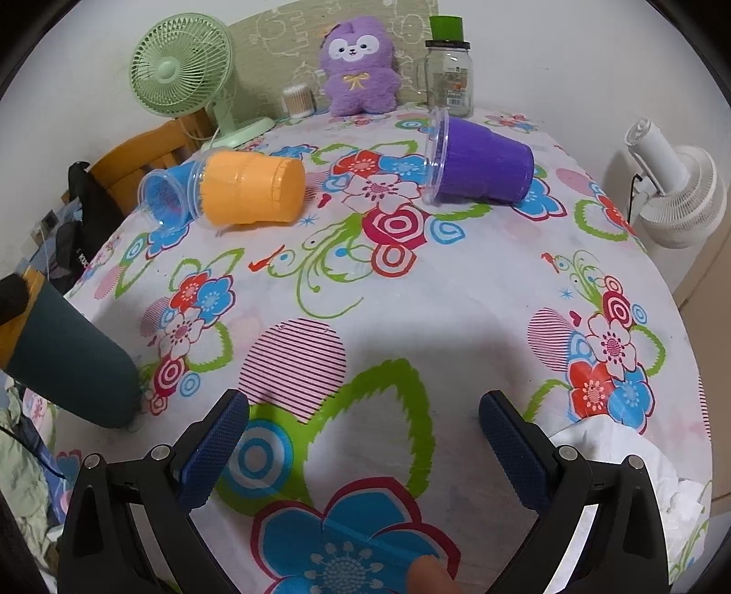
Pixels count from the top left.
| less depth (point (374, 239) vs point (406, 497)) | point (406, 497) |
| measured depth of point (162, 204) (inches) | 10.2 |
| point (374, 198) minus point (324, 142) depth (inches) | -4.6 |
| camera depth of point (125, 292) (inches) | 8.3 |
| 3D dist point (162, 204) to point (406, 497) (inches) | 14.6 |
